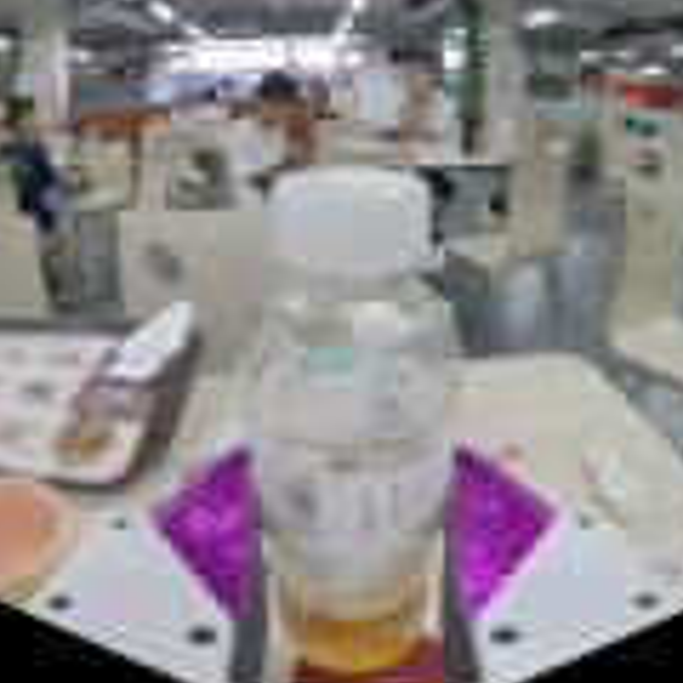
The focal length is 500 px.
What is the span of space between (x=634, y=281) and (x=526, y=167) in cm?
66.2

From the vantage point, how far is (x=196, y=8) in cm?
627.9

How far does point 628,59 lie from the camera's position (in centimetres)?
623.4

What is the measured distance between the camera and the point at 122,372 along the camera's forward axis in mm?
492

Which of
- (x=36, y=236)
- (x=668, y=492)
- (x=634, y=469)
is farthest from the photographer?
(x=36, y=236)

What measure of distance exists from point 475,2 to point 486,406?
741.4 centimetres

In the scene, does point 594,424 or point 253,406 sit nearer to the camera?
point 253,406

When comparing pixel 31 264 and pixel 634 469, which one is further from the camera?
pixel 31 264

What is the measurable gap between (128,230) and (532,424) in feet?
2.036

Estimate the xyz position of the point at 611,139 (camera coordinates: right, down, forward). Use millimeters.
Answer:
(2673, -1882, 4065)

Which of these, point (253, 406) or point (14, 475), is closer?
point (253, 406)

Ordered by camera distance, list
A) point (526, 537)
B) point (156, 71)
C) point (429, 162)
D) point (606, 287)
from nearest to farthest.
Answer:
point (526, 537)
point (429, 162)
point (606, 287)
point (156, 71)

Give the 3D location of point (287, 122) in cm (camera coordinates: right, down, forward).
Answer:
(-28.7, -112.0, 238.3)

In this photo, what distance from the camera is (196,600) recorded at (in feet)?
0.263

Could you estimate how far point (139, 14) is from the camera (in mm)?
6147

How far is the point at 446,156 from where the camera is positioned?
216.3 cm

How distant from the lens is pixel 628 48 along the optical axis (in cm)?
614.2

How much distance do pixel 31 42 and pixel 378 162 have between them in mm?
6985

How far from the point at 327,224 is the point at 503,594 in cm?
7.8

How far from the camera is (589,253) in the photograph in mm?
3519

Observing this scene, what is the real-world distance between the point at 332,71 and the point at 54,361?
774.2 cm

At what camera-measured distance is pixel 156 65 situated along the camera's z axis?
6617mm

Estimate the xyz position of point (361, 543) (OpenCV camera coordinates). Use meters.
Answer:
(0.004, 0.050, 0.114)
